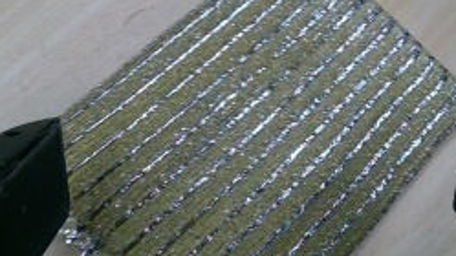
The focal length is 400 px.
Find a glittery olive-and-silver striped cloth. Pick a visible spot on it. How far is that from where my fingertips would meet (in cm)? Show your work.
Where the fingertips would meet: at (259, 138), depth ≈ 11.4 cm
Glittery olive-and-silver striped cloth: at (249, 143), depth ≈ 13.3 cm
Forward = object depth − fingertip depth = 13.3 − 11.4 = 1.9 cm
Right of the fingertips ≈ -0.1 cm
Down from the fingertips ≈ 0.3 cm
Total distance = √(forward² + right² + down²) = √(1.9² + (-0.1)² + 0.3²) = 1.9 cm
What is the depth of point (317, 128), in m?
0.137
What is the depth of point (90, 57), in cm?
13.6
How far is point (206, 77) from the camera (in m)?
0.137
